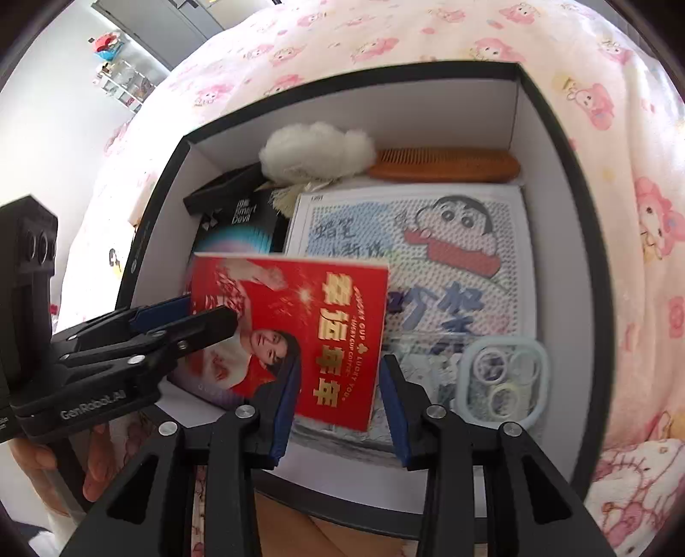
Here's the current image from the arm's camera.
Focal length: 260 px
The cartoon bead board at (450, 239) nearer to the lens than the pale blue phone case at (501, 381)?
no
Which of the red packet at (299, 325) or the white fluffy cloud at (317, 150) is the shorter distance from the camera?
red packet
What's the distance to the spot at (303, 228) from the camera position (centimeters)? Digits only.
19.1
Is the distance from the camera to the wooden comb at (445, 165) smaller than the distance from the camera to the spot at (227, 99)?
yes
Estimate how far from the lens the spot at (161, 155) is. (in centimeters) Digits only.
39.1
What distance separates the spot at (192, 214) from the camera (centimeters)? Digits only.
22.3
